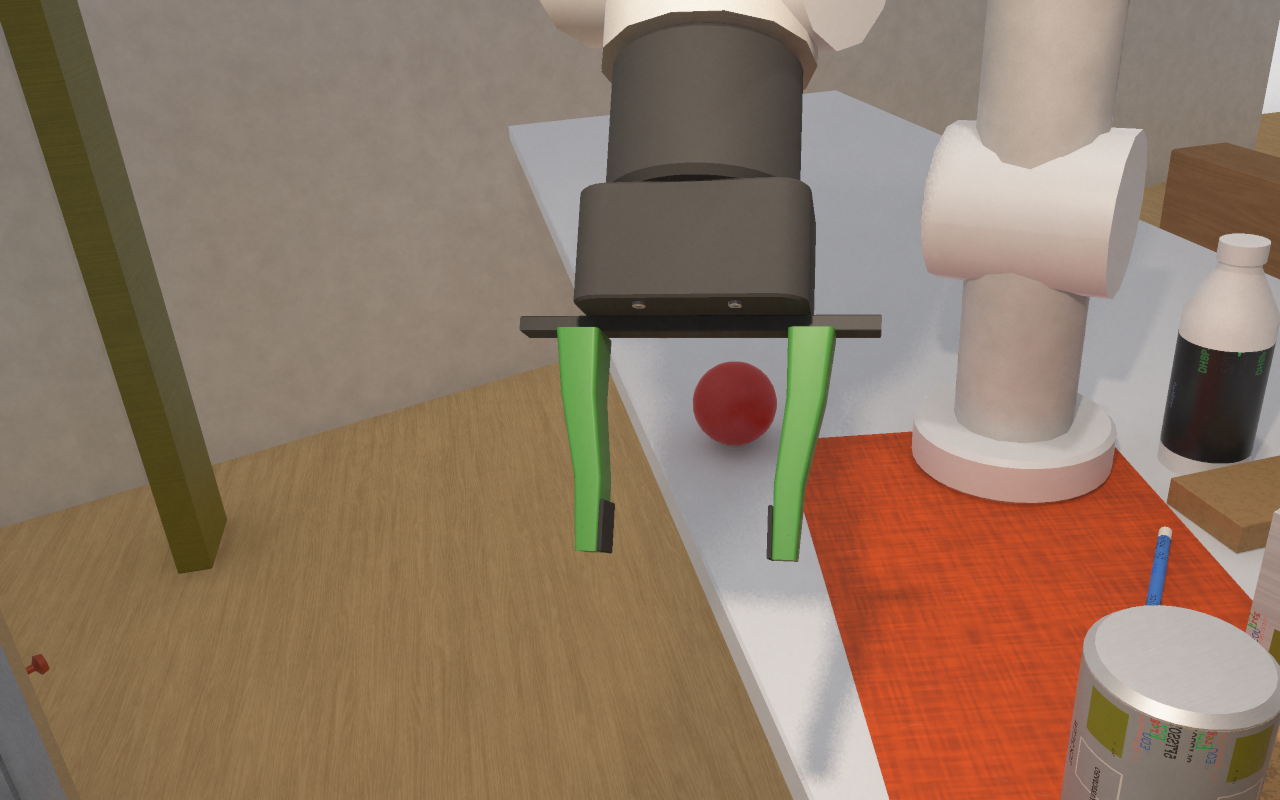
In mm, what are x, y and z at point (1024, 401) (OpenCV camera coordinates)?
(266, 1, 717)

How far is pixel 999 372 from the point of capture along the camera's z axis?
28.14 inches

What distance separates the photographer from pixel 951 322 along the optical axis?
1.02 metres

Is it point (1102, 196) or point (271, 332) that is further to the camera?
point (271, 332)

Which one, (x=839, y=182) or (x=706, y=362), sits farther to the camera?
(x=839, y=182)

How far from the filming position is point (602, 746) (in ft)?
5.89

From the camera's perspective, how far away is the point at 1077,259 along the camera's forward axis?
25.42 inches

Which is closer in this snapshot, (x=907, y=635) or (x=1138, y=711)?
(x=1138, y=711)

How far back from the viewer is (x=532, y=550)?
2350mm

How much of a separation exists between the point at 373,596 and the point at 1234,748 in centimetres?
202.9

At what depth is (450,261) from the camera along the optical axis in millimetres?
2984

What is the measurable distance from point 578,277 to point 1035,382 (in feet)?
1.48

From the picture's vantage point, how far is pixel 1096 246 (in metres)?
0.63

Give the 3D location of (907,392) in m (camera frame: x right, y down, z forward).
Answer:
(0.230, -0.006, 0.893)

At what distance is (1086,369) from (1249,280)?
0.23 meters

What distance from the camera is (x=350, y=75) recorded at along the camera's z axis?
8.734 feet

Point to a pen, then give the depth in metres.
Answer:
(1159, 567), 0.637 metres

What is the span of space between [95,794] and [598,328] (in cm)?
181.3
